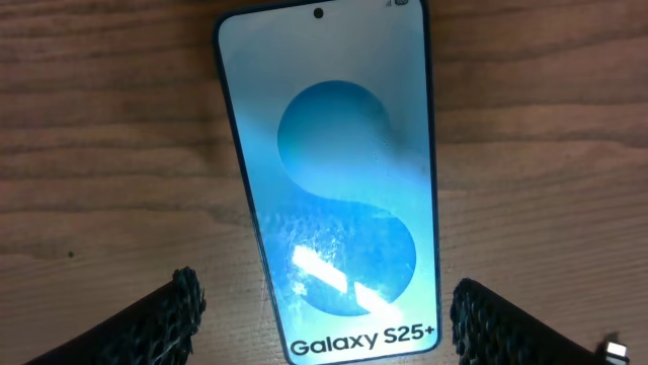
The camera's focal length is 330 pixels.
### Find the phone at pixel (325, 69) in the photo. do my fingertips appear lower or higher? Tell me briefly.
In the photo, the fingertips appear lower than the phone at pixel (325, 69).

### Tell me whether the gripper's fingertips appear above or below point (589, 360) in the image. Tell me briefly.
The gripper's fingertips appear above point (589, 360) in the image.

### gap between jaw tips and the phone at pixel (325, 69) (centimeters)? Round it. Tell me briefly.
The phone at pixel (325, 69) lies roughly 8 cm from the fingertips.

